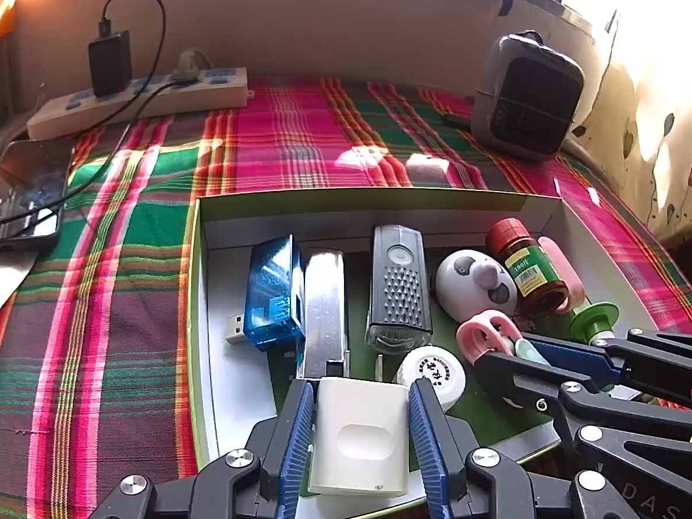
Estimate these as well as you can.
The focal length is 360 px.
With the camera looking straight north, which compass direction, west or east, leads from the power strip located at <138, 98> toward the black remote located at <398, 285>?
east
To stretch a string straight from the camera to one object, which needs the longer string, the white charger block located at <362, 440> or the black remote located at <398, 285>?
the black remote
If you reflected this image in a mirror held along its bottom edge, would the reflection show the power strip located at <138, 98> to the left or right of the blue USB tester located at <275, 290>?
left
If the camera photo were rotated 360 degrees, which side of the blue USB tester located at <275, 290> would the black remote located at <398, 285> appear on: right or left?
right
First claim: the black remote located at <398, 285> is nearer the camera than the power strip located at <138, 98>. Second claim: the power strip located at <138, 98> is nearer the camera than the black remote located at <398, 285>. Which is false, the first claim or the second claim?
the second claim
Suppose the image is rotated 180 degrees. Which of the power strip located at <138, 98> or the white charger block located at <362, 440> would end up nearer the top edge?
the white charger block
